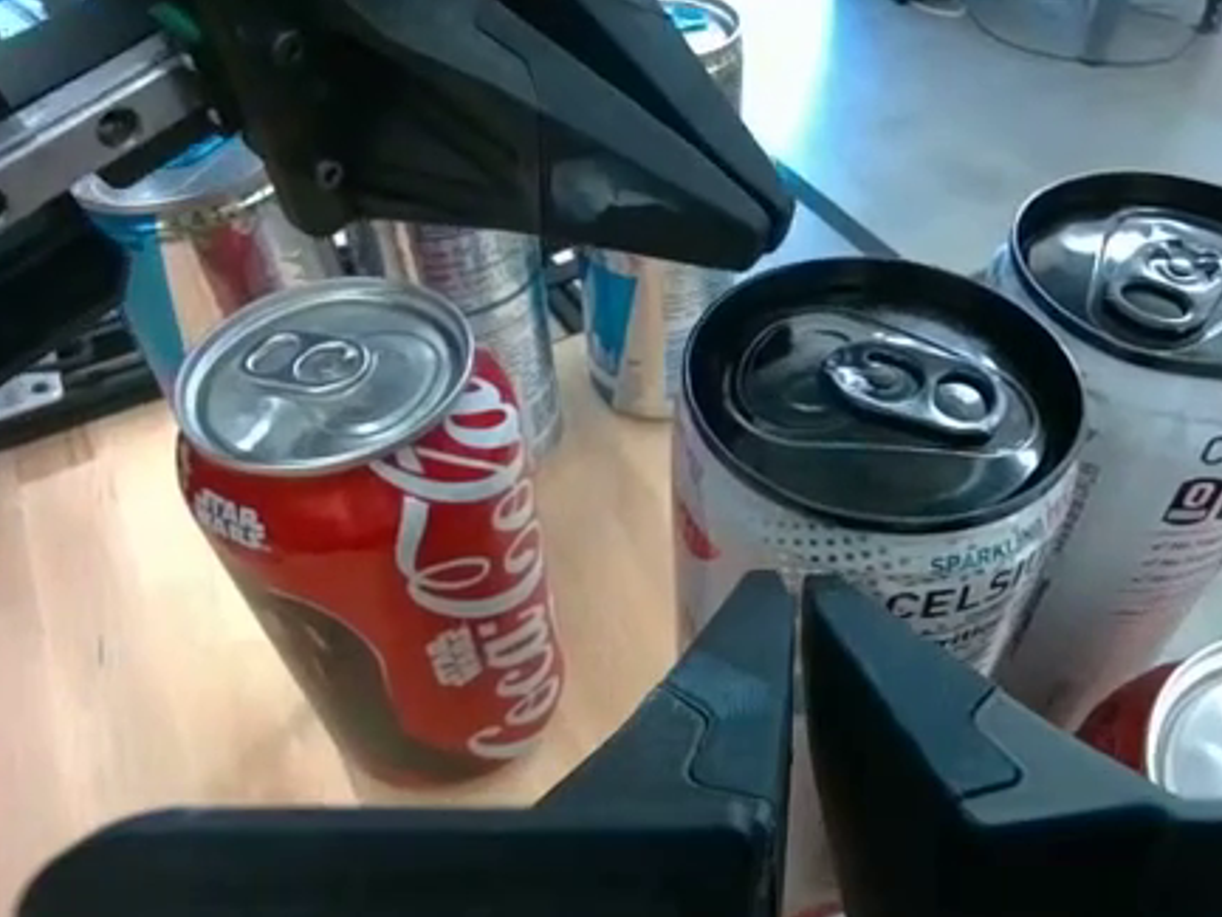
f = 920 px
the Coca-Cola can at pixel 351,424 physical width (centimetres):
5.9
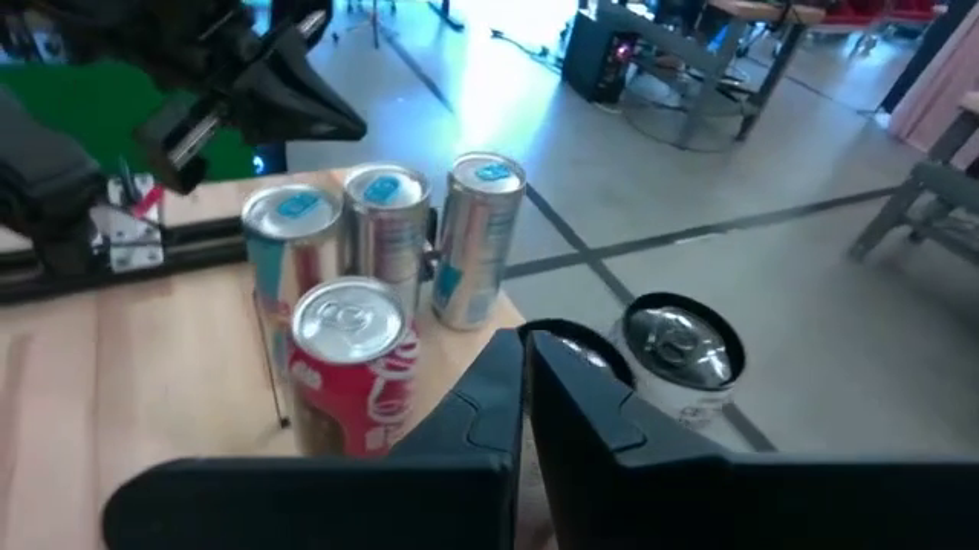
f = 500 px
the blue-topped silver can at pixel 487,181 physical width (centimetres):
5.0
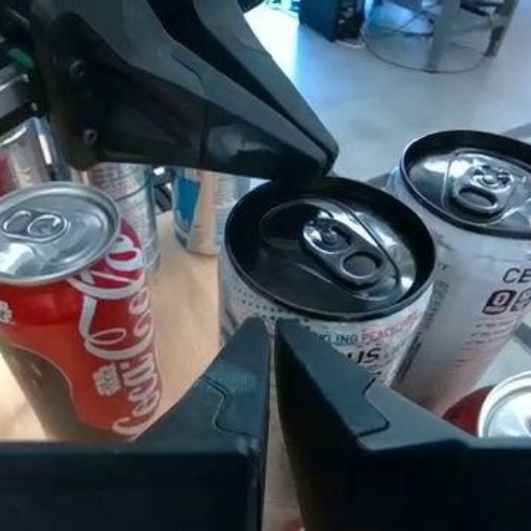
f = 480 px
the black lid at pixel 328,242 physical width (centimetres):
5.2
